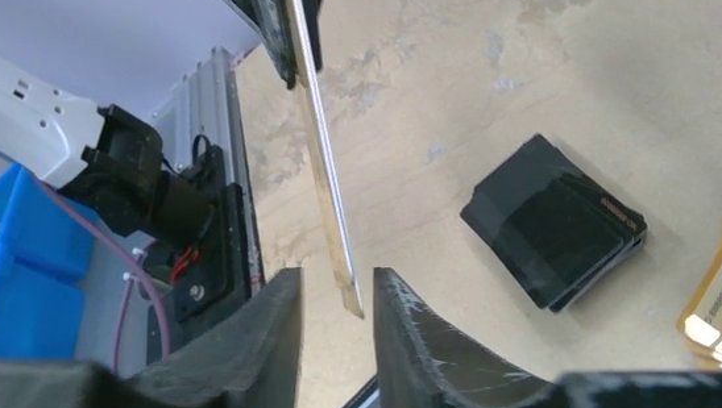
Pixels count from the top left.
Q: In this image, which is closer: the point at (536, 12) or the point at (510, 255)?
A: point at (510, 255)
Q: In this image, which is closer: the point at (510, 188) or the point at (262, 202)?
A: point at (510, 188)
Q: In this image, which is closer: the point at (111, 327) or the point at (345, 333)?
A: point at (345, 333)
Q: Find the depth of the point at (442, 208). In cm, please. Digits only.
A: 40.0
